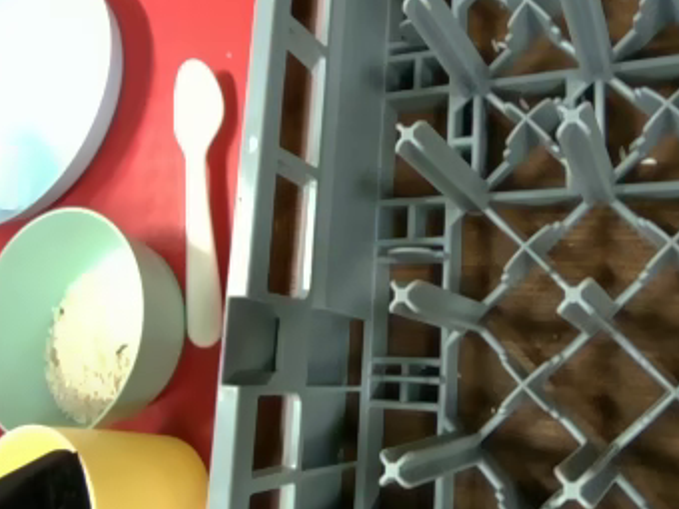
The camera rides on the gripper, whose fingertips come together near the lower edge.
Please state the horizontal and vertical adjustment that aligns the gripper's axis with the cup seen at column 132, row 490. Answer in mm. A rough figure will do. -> 110 mm to the left and 132 mm down should do it.
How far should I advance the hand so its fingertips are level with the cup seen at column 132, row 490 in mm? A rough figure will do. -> About 129 mm along the axis.
